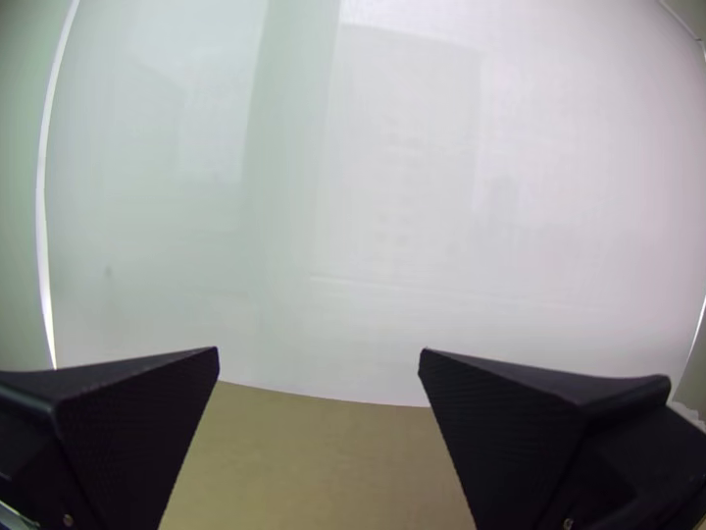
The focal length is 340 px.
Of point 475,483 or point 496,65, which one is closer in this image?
point 475,483

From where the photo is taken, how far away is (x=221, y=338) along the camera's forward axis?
554 mm

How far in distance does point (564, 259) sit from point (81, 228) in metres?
0.940

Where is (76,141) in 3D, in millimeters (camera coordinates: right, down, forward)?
(-530, -248, 465)

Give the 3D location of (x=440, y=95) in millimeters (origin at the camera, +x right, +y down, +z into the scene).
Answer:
(151, -280, 502)

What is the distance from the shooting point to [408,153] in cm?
51.8

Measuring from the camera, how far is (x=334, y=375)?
1.901 feet

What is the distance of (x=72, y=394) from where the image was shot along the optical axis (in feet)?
0.125

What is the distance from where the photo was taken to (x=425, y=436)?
50.2 cm

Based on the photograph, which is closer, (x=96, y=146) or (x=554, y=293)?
(x=96, y=146)

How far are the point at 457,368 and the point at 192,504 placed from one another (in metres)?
0.389

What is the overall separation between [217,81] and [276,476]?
0.606m

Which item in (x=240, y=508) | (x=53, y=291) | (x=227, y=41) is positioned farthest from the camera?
(x=53, y=291)

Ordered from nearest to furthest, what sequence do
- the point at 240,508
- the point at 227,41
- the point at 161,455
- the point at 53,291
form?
the point at 161,455 → the point at 240,508 → the point at 227,41 → the point at 53,291

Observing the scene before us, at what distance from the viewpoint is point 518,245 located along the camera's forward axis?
0.560 metres

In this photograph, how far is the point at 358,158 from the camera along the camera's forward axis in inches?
20.25

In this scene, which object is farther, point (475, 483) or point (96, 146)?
point (96, 146)

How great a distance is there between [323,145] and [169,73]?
31.3 cm

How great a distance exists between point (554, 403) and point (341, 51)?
22.46 inches

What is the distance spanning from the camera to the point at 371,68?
486mm

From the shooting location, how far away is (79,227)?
0.497m

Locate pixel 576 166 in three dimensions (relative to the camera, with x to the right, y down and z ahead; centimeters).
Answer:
(44.1, -19.1, 53.9)

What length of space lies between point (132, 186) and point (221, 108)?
0.209m
